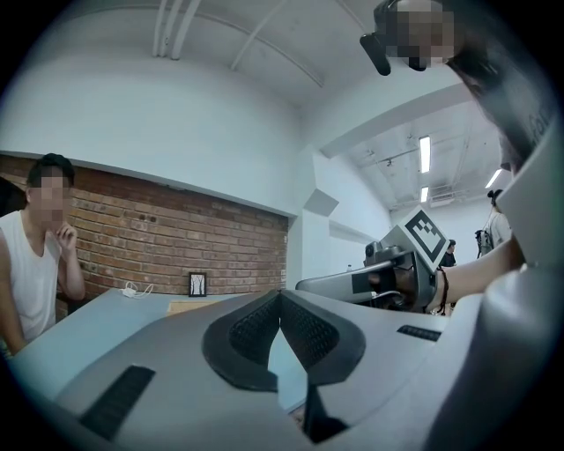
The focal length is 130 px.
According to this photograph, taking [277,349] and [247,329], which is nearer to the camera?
[247,329]

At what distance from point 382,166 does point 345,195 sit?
1838mm

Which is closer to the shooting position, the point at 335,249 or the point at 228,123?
the point at 228,123

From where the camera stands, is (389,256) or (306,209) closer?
(389,256)

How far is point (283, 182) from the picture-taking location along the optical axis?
116.9cm

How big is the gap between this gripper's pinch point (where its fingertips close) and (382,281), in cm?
9.6

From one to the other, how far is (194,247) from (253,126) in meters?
1.159

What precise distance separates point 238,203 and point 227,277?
561 millimetres

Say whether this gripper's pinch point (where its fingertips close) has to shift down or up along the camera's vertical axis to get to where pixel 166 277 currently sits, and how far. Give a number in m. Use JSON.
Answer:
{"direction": "down", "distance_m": 0.264}

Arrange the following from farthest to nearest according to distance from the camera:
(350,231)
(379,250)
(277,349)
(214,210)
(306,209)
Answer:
(350,231)
(306,209)
(214,210)
(277,349)
(379,250)

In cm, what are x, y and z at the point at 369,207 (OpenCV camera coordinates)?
(210.4, -42.7, 281.0)

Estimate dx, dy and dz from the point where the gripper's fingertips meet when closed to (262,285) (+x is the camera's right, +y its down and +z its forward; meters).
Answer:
(-0.163, 0.441, 0.912)

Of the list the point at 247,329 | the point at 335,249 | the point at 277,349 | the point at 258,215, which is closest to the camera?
the point at 247,329

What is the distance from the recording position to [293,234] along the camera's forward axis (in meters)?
1.220

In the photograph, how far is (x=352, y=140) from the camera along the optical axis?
3.666ft

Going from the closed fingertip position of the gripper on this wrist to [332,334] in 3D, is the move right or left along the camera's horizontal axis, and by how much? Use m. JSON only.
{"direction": "right", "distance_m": 0.017}

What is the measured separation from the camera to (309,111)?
1.529 meters

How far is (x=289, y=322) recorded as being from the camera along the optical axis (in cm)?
9.0

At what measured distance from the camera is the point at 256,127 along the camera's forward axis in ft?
3.563

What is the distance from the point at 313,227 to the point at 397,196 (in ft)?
15.599

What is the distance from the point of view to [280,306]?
100 millimetres

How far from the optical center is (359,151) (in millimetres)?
2361

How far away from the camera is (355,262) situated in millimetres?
2293

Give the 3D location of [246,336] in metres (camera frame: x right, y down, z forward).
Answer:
(-0.020, 0.064, 0.063)

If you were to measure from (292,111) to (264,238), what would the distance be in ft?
5.993

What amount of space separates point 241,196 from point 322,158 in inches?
38.24

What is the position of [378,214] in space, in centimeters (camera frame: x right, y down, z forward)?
(280.4, -31.4, 333.0)
